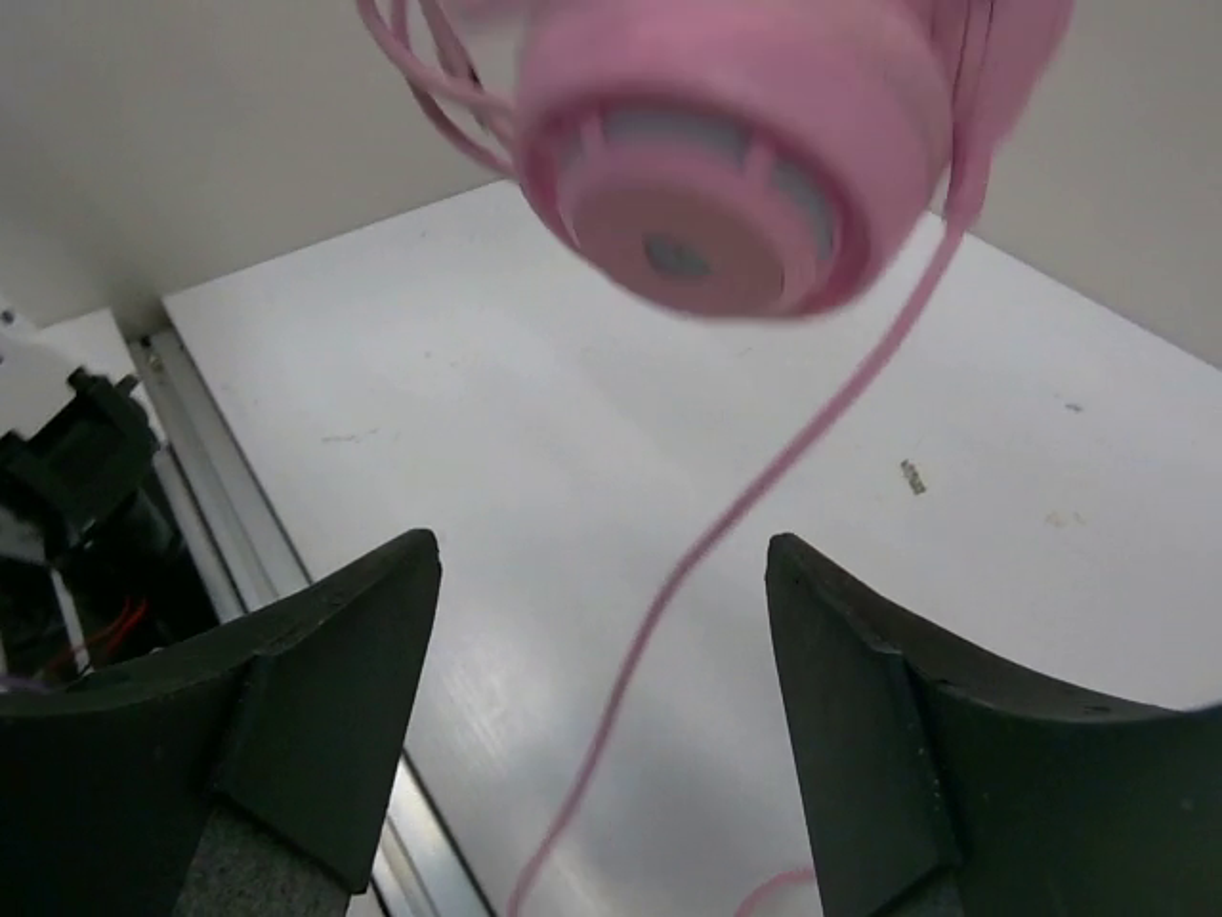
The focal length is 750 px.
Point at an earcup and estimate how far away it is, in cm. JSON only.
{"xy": [739, 157], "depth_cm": 15.0}
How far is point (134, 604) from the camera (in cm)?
45.4
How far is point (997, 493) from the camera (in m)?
0.537
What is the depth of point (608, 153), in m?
0.162
